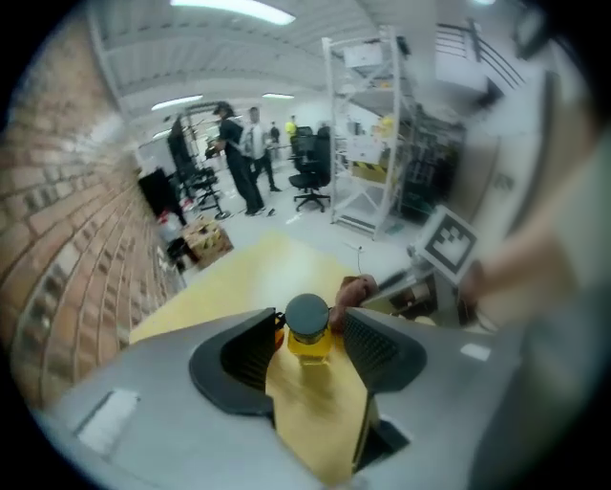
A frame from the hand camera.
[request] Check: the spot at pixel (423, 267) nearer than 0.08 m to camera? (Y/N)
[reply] N
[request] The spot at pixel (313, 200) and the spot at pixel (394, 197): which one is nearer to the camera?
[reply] spot at pixel (394, 197)
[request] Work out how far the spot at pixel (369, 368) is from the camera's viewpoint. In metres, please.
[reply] 0.07
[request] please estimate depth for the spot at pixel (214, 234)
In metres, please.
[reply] 1.31
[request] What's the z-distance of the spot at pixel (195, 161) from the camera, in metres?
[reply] 1.86
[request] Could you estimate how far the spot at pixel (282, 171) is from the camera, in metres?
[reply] 3.89
